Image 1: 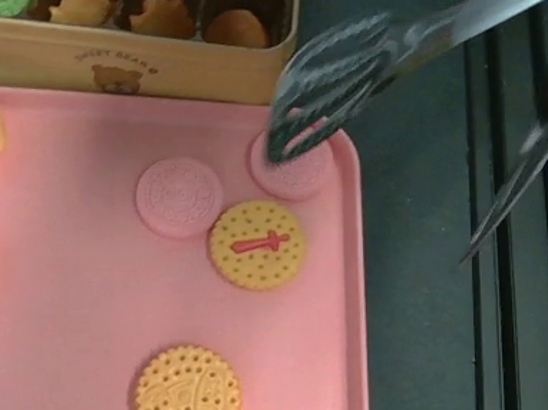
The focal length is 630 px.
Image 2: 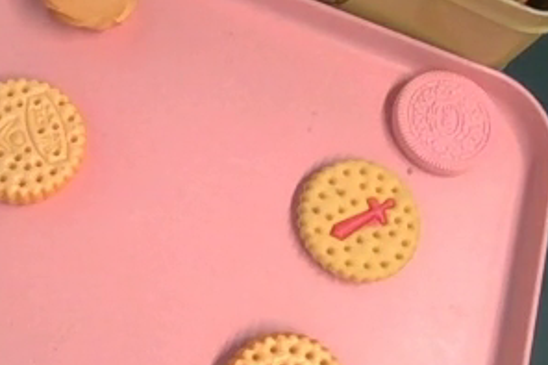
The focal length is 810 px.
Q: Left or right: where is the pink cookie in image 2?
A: right
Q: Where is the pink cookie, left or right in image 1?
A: left
